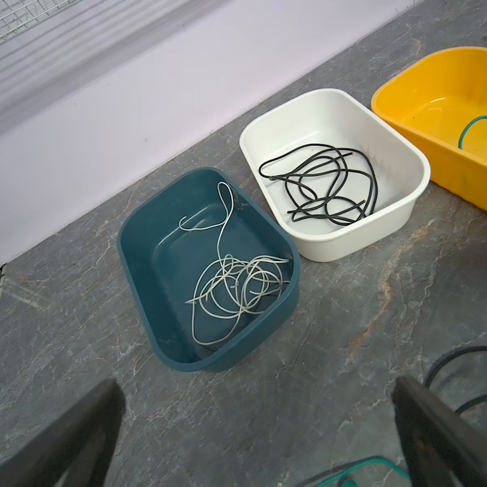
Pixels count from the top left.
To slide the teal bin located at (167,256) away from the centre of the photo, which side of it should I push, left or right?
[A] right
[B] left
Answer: [A] right
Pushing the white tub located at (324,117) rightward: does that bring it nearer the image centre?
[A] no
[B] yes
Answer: [A] no
